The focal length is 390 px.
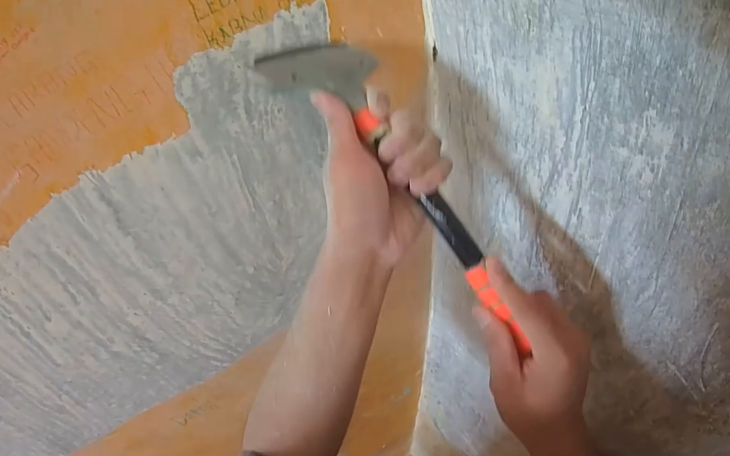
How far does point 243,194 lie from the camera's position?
0.325m

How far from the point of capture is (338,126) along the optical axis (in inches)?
10.20

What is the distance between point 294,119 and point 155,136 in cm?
11.4

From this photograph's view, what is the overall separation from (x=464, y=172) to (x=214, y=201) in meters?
0.249

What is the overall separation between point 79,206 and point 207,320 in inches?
7.66

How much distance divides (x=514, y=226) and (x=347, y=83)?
0.213 m

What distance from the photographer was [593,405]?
34.1 centimetres

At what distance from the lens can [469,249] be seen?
0.905ft

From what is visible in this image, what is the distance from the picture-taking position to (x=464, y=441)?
829 mm

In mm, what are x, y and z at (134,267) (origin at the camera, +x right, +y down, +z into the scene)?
(-198, 30, 294)

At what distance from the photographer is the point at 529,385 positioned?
9.42 inches

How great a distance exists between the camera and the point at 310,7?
0.261m

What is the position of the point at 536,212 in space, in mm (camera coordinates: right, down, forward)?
(156, -18, 332)

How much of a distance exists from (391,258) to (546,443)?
7.38 inches

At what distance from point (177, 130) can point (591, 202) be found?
31.6 cm

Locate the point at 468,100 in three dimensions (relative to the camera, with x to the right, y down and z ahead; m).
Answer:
(0.097, -0.118, 0.339)

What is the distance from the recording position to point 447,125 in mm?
384

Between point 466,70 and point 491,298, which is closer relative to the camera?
point 491,298

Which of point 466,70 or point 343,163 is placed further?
point 466,70

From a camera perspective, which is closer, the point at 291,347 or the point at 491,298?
the point at 491,298

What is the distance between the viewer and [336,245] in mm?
267
